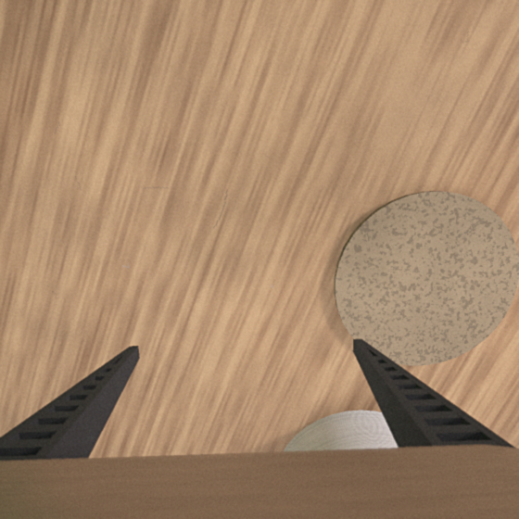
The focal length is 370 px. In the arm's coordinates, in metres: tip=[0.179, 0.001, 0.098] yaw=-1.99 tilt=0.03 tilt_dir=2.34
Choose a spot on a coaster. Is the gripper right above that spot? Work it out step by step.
Coaster: pixel (426, 277)
Where the gripper would land: (249, 299)
Offset right in the image ≈ 0.100 m
Offset up in the image ≈ 0.012 m
Image right, in the arm's axes = (cos(yaw), sin(yaw)) = (cos(-1.99), sin(-1.99)) = (-0.407, -0.913)
Image up, in the arm's axes = (-sin(yaw), cos(yaw)) = (0.913, -0.407)
Move = offset right × image right + offset up × image up = 0.100 × (-0.407, -0.913) + 0.012 × (0.913, -0.407) = (-0.030, -0.096) m
Target = tip + move = (0.179, 0.001) + (-0.030, -0.096) = (0.149, -0.095) m
Length of the move = √((-0.030)² + (-0.096)²) = 0.101 m
Lined up (within 0.02 m)? 0.101 ≥ 0.02, so no
